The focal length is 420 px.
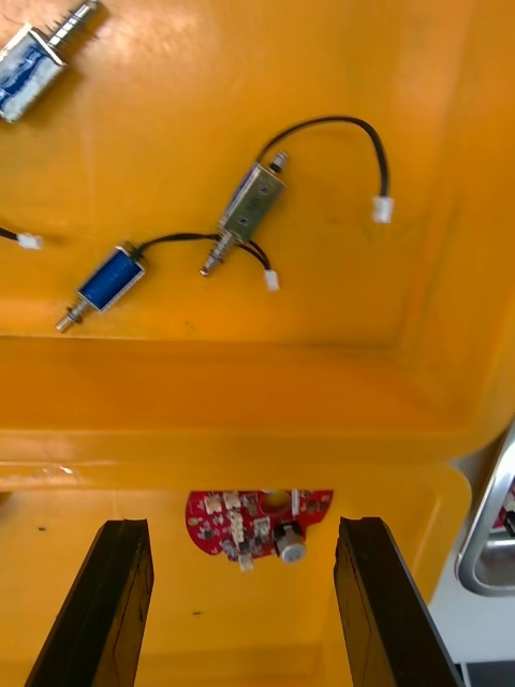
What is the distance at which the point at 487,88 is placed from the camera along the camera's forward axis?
0.519 ft

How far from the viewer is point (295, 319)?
0.212 m

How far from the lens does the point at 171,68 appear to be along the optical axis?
0.162 meters

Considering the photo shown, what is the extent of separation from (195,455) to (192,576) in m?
0.174

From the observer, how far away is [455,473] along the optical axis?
17.5 centimetres

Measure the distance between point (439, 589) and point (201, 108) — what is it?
1.200ft

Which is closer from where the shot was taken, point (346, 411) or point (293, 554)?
point (346, 411)

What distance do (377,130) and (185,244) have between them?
96 millimetres

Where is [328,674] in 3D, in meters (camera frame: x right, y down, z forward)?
(0.061, 0.257, 0.314)

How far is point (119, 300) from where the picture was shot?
0.200 metres

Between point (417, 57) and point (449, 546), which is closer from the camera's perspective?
point (417, 57)

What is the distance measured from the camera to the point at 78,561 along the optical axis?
269mm

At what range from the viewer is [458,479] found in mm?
177

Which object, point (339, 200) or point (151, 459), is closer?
point (151, 459)

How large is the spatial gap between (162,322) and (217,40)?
120 mm

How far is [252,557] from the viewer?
0.871ft

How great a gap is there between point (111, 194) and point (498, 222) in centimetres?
15.3

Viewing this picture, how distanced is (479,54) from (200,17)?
4.28 inches

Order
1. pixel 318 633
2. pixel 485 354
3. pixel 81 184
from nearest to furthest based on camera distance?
pixel 485 354 < pixel 81 184 < pixel 318 633

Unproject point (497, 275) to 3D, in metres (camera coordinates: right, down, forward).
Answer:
(0.091, -0.021, 0.151)

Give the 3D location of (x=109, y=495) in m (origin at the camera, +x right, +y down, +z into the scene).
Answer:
(-0.081, 0.096, 0.248)

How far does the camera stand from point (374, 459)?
0.168 meters

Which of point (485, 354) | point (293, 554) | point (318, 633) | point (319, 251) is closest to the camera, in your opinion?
point (485, 354)
